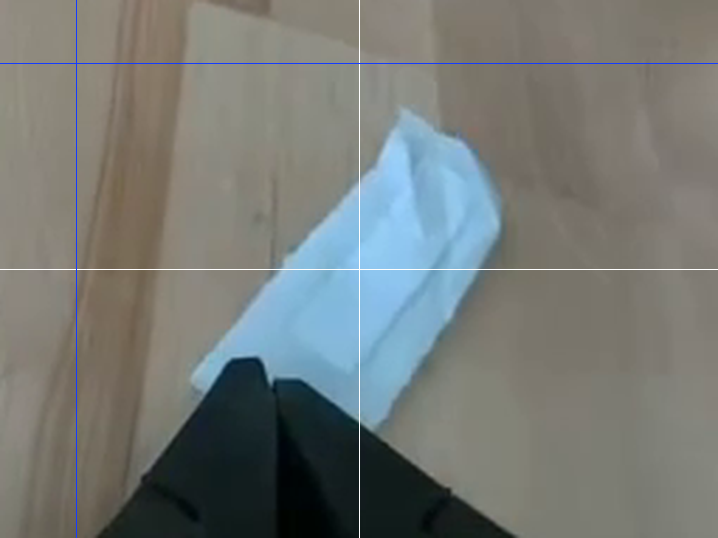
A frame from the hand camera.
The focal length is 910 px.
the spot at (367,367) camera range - 127 mm
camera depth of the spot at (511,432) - 135 mm
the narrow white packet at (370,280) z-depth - 131 mm
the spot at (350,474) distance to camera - 81 mm
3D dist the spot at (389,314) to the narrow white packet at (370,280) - 5 mm
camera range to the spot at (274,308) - 124 mm
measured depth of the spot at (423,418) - 129 mm
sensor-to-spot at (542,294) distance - 148 mm
